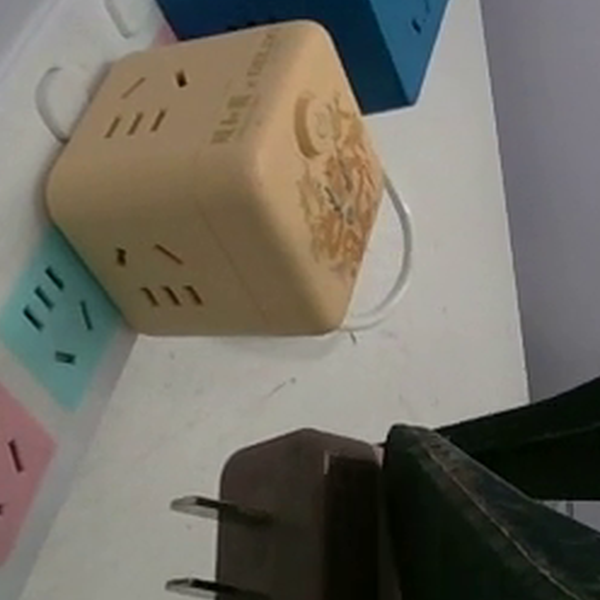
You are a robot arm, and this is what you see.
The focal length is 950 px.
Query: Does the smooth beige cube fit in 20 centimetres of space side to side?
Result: Yes.
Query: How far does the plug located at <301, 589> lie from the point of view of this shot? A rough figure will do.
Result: Approx. 14 centimetres.
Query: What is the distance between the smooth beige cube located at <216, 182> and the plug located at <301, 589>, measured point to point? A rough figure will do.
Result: Approx. 9 centimetres.
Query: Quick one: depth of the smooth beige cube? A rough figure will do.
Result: Approx. 19 centimetres.
